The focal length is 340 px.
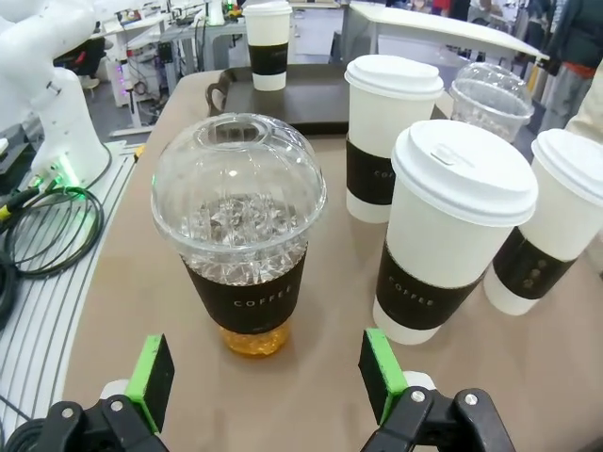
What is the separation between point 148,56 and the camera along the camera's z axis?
2.42 m

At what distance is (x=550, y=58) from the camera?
1.81 m

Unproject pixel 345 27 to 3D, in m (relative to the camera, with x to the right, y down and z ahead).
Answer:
(0.300, -1.432, 2.060)

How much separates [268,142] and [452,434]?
137 millimetres

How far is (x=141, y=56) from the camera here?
239.3 centimetres

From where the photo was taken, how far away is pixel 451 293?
0.657 feet

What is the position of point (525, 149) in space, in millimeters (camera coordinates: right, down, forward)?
(1764, -670, 2239)

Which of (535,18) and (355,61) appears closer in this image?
(355,61)

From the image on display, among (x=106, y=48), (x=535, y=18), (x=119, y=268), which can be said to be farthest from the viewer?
(x=535, y=18)

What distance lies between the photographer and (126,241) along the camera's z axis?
34.6 centimetres

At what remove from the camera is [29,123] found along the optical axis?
7.892 ft

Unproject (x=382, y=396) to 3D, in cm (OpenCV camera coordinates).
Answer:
(2.6, 5.2, 9.8)

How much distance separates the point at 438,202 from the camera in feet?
0.50

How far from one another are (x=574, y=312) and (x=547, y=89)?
2935mm

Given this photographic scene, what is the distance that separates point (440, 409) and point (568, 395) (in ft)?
0.85

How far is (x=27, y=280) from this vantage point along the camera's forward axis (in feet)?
1.54

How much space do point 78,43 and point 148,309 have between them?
61.1 centimetres

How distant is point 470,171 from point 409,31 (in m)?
1.78

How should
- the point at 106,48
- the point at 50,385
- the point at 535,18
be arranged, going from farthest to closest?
the point at 535,18
the point at 106,48
the point at 50,385

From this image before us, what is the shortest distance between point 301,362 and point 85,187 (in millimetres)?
627

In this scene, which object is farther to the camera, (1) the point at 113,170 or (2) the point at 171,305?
(1) the point at 113,170

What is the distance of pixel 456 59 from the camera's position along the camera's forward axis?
4001 millimetres

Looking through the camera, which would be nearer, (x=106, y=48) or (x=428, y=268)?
(x=428, y=268)
